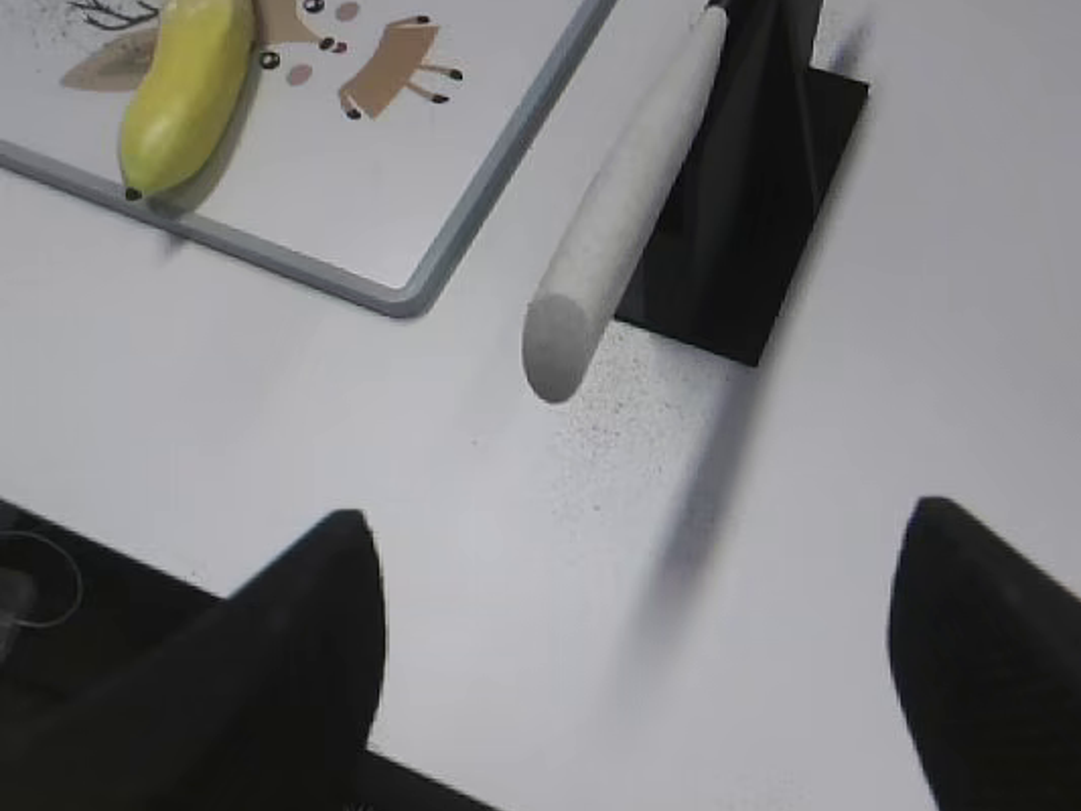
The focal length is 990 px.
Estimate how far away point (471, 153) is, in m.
0.44
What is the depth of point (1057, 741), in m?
0.08
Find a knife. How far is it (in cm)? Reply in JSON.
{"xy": [631, 201], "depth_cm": 26.1}
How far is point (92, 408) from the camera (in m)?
0.39
